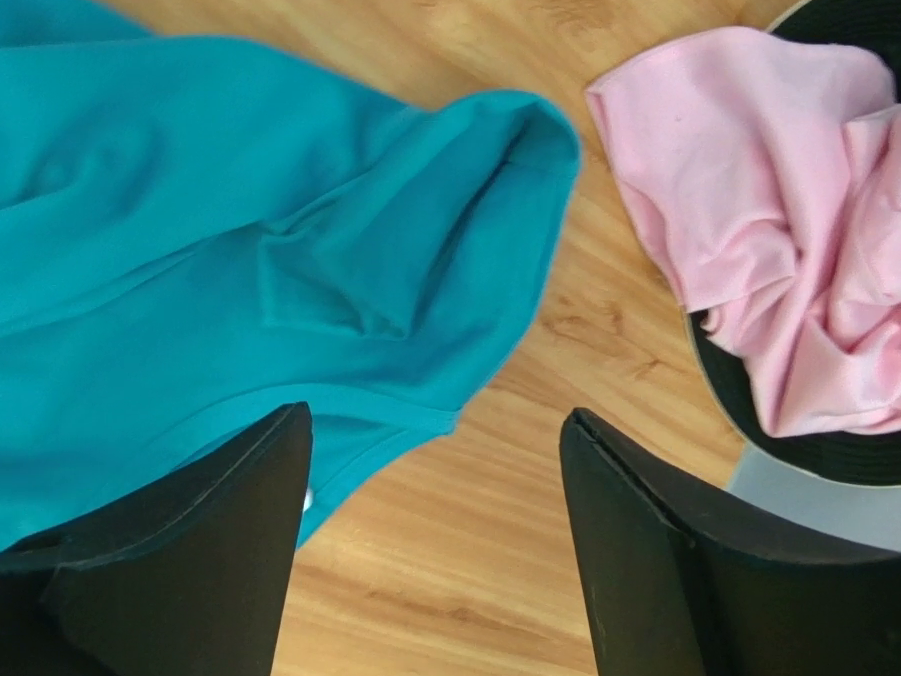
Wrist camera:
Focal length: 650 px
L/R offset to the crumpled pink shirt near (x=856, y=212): right by 21.0 cm
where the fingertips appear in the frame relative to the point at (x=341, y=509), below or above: above
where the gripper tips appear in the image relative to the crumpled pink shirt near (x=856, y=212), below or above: below
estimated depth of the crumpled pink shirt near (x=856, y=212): 31.9 cm
